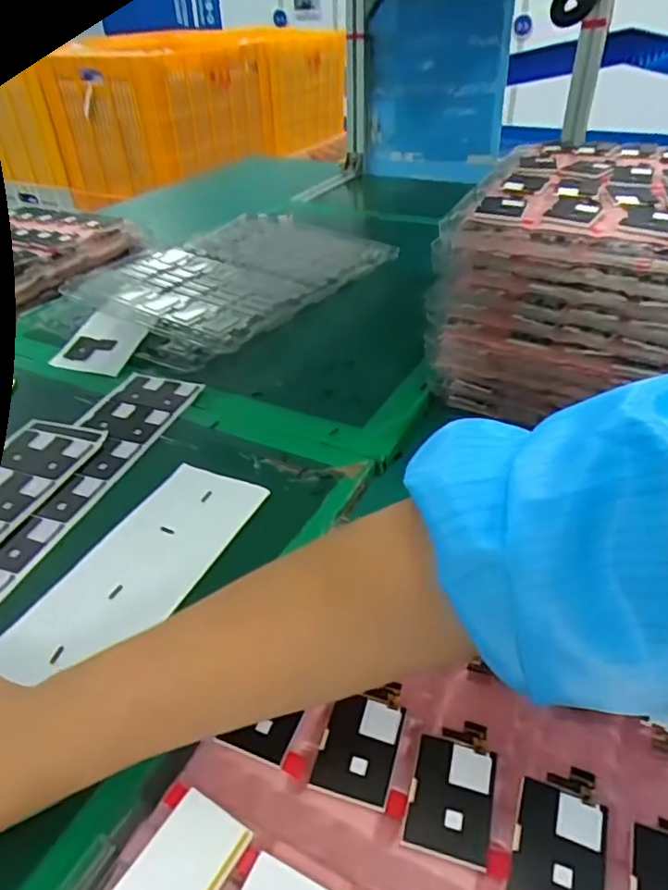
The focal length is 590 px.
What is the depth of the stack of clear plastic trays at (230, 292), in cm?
73.7
